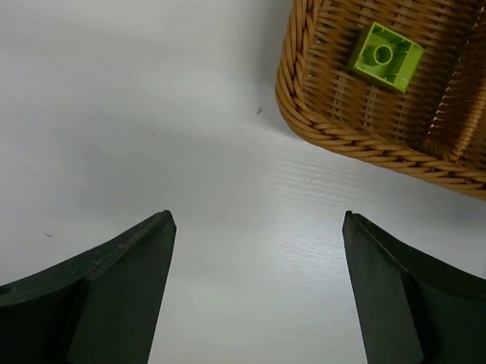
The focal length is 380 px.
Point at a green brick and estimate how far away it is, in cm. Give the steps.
Pixel: (385, 57)
Opposite edges: (375, 81), (397, 33)
Apparent span = sqrt((397 - 375)**2 + (81 - 33)**2) = 53 px
True span ~ 3.4 cm
Depth = focal length * true span / apparent span = 380 * 3.4 / 53 = 24.4 cm
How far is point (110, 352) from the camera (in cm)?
9.3
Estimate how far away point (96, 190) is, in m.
0.28
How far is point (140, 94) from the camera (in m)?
0.27
